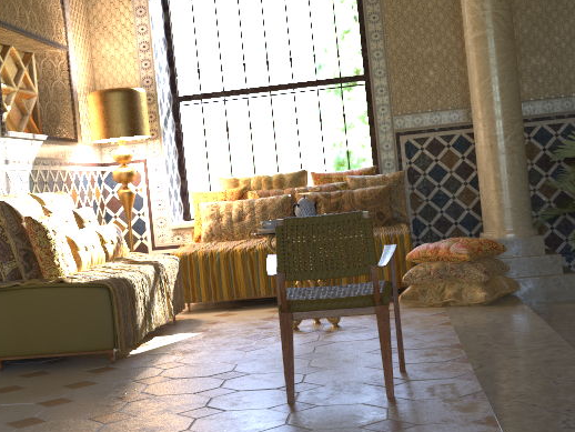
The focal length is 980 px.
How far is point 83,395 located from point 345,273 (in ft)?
7.48

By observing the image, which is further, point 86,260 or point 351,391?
point 86,260

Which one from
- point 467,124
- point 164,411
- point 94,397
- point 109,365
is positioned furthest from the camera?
point 467,124

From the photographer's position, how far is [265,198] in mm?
12323

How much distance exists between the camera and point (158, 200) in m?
13.1

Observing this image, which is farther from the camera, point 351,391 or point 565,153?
point 565,153

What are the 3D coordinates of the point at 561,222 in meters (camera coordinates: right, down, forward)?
(3.40, 0.08, 12.61)

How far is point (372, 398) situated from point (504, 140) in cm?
600

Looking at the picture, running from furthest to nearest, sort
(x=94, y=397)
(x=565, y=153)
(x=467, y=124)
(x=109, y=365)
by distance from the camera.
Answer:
1. (x=467, y=124)
2. (x=565, y=153)
3. (x=109, y=365)
4. (x=94, y=397)

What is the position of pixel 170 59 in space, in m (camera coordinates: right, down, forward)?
(-1.68, -2.24, 13.95)

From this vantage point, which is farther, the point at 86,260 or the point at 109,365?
the point at 86,260

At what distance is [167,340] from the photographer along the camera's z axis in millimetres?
9694

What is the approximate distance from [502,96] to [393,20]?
1.87 metres

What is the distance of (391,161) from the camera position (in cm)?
1277

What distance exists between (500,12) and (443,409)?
6.88m

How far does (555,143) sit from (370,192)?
8.06 feet

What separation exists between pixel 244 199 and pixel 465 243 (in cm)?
324

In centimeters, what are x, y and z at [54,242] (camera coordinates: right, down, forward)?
(-210, 24, 876)

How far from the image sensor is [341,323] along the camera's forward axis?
979cm

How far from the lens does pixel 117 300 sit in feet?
27.8

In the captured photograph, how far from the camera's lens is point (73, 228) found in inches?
387

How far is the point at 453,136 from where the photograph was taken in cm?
1269

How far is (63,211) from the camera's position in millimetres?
9804
